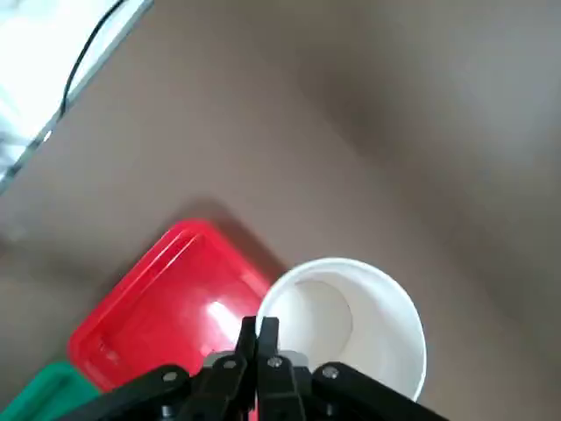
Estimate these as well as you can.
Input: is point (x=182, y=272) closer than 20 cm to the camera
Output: No.
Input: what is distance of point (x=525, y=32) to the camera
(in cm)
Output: 34.1 cm.
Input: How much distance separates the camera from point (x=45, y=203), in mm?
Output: 426 mm.
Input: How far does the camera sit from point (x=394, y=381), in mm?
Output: 153 mm.
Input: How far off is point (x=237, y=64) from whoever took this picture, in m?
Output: 0.375 m.
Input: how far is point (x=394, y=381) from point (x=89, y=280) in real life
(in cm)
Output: 41.6 cm.
